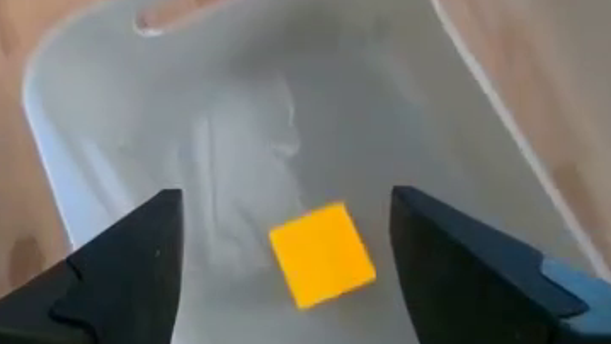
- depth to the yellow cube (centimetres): 20.3
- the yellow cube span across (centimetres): 3.1
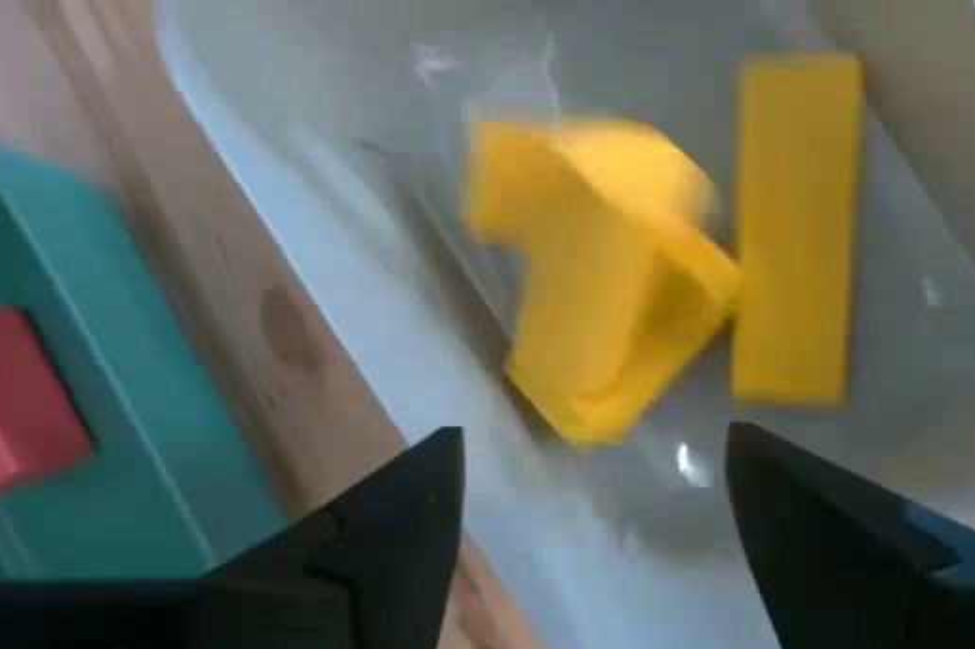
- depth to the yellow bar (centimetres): 16.2
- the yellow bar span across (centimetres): 3.0
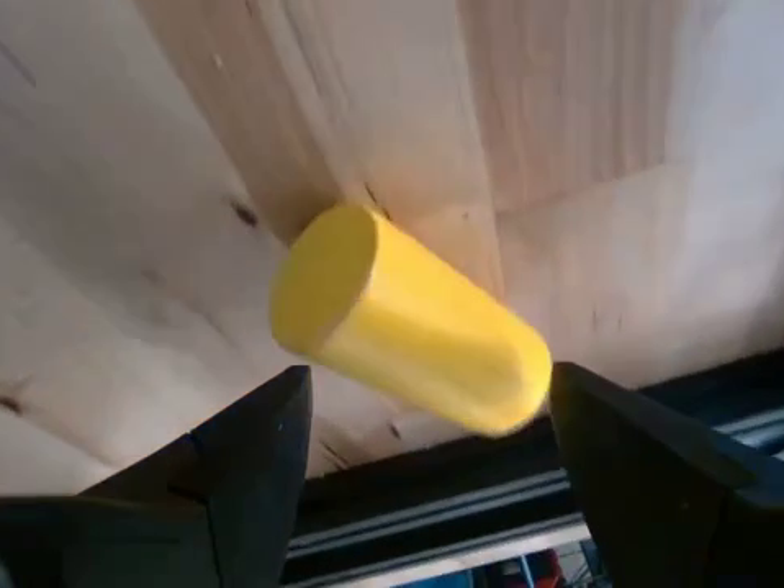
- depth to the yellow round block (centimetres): 9.8
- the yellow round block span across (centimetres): 2.9
